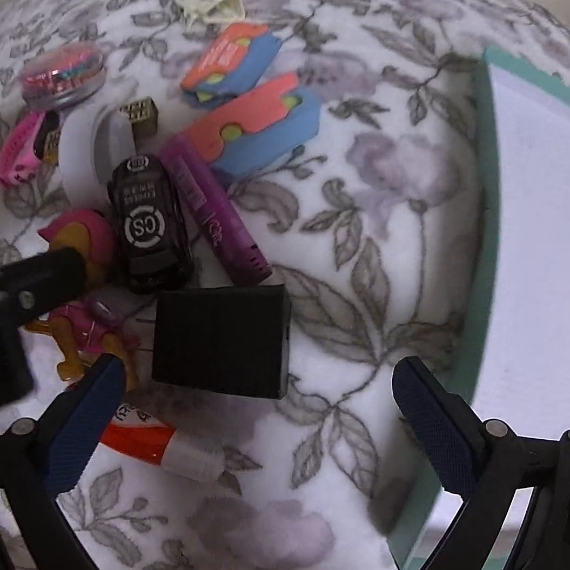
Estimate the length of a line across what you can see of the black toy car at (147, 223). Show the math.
Actual span ≈ 3.0 cm
Endpoints: (116, 229), (183, 217)
Span in the image = √((183 - 116)² + (229 - 217)²) = 68 px
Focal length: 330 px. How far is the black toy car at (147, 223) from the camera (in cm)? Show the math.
Depth = focal length · actual span / span in the image = 330 · 3.0 / 68 = 14.6 cm
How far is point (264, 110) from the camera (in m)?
0.156
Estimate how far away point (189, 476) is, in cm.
11.5
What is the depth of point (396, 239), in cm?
14.7
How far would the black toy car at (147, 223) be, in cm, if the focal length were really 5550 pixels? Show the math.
Depth = focal length · actual span / span in the image = 5550 · 3.0 / 68 = 244.9 cm
